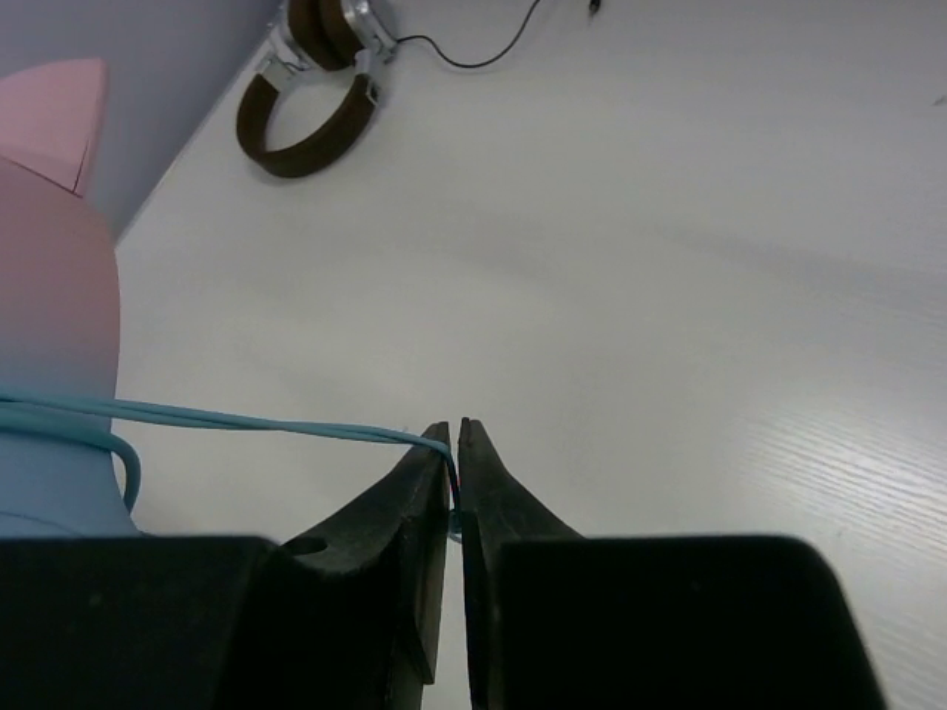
the pink cat ear at (51, 102) separation from fingertips	125 mm.
